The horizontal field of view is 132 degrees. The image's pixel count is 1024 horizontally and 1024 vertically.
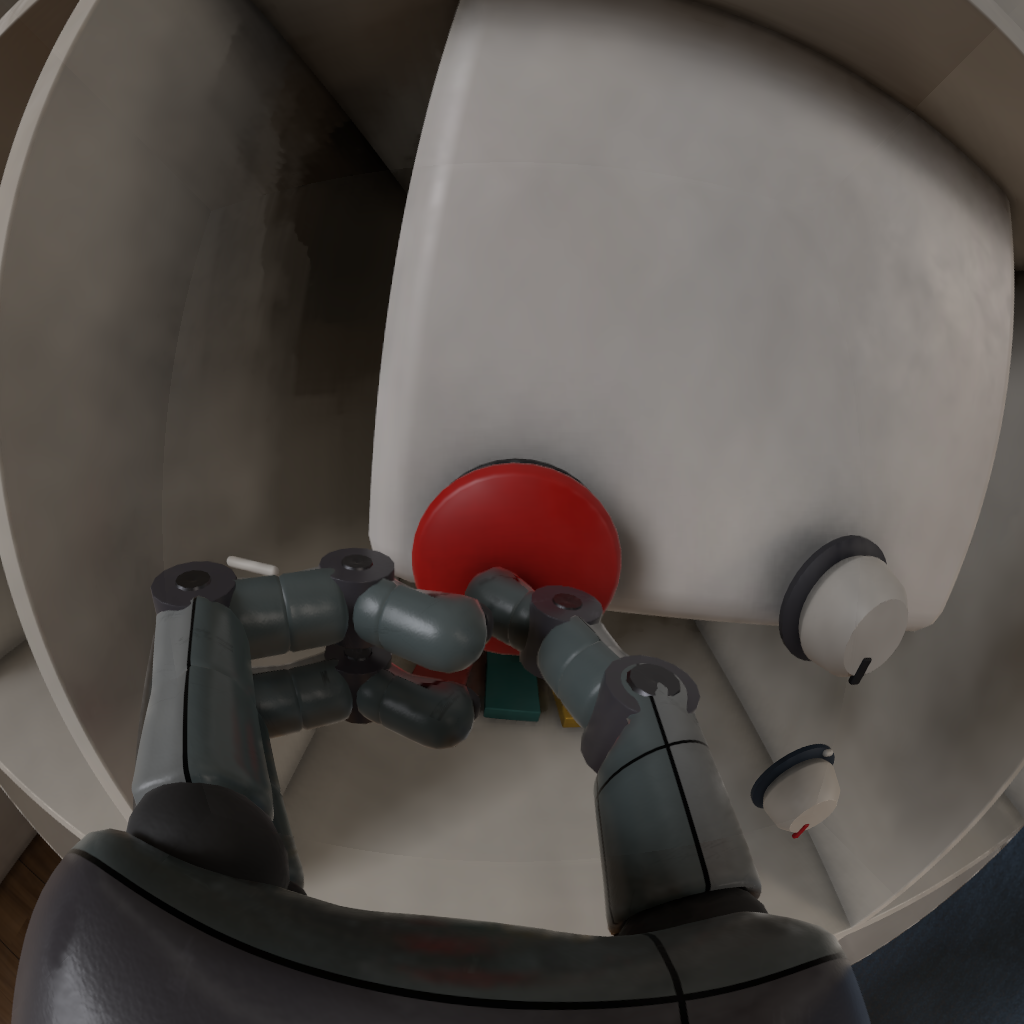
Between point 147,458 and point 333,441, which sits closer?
point 147,458

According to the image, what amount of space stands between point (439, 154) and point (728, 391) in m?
0.128

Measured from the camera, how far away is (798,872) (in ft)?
0.822

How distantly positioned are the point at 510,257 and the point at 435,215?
3.0 centimetres

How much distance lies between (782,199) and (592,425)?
115 mm

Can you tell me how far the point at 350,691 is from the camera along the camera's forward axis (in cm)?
8.9

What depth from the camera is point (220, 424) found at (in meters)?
0.195

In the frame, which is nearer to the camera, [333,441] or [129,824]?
[129,824]

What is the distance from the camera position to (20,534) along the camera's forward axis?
0.080 meters

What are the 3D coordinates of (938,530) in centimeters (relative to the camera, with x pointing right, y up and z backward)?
(21.1, -0.9, -14.8)

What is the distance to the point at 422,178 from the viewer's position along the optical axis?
0.120 metres

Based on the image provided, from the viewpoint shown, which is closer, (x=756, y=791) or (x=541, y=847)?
(x=756, y=791)

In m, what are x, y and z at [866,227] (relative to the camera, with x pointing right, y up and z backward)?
(0.141, 0.113, -0.111)

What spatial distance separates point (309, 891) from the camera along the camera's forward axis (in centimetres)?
21.7

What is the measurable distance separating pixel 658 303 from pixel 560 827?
0.389m

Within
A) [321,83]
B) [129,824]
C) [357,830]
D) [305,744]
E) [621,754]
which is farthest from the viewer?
[305,744]

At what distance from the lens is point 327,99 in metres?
0.181

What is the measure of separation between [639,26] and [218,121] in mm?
181

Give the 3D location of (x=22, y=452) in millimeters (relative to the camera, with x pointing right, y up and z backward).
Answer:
(-154, 19, -78)

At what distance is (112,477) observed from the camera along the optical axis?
124 millimetres

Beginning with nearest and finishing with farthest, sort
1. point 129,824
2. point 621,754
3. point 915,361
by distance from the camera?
point 129,824 < point 621,754 < point 915,361

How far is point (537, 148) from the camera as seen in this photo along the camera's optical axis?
0.369 feet

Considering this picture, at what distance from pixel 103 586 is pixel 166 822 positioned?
0.528 ft
